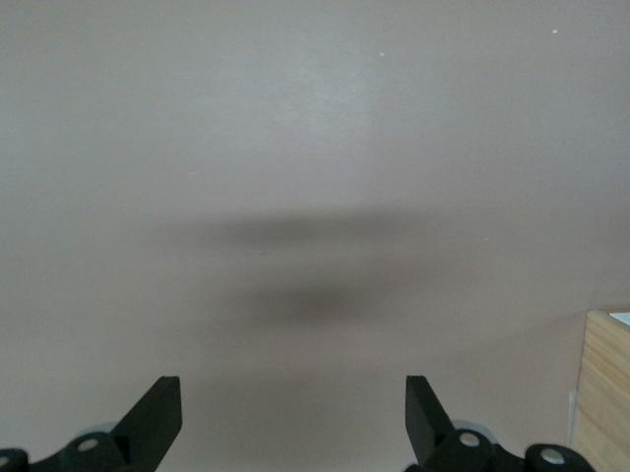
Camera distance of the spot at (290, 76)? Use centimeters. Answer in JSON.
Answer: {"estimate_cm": 35.7}
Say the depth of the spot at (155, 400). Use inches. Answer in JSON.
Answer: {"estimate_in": 5.1}
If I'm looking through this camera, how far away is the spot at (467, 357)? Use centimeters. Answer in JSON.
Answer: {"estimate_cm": 43.2}
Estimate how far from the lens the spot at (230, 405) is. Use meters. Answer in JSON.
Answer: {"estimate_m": 0.437}
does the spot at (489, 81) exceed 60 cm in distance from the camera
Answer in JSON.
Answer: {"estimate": false}
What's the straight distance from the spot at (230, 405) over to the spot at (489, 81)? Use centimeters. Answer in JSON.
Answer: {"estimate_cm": 44.0}
